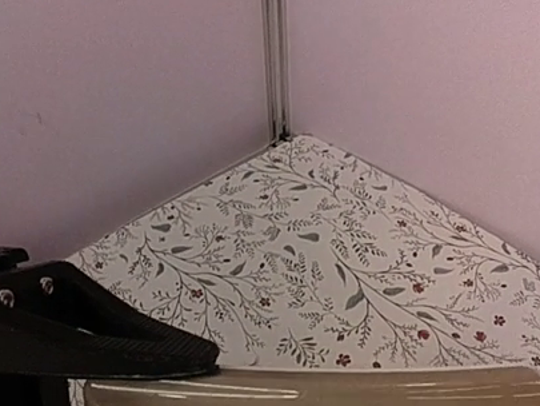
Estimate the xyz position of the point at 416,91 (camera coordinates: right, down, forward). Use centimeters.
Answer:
(22.1, -16.9, 64.9)

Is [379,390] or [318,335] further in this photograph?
[318,335]

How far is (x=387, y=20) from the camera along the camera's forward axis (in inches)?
24.77

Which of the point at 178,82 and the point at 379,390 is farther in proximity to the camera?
the point at 178,82

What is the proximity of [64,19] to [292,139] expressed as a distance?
0.475 m

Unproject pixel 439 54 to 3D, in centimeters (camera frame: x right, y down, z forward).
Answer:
(23.8, -21.1, 59.0)

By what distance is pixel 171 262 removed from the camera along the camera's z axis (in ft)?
2.057

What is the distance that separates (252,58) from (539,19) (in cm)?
50.1

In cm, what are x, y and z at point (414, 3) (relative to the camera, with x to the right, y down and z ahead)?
(20.3, -28.2, 58.1)

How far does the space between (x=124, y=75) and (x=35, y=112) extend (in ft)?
0.485

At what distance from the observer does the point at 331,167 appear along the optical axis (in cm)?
79.1

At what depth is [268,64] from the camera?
832mm

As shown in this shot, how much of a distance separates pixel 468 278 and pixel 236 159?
50.1cm

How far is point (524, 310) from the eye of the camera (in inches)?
20.64

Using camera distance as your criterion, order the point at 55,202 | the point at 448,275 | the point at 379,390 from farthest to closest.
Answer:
the point at 55,202 → the point at 448,275 → the point at 379,390

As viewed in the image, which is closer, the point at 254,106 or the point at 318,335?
the point at 318,335

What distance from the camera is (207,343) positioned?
0.121 m

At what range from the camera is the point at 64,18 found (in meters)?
0.539

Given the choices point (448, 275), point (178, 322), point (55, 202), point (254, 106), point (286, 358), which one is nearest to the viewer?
point (286, 358)

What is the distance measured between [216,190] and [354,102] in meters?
0.277

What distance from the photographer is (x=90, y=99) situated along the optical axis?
2.046ft

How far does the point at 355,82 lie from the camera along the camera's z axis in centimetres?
73.4

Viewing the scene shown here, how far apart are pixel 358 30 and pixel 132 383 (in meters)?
0.675
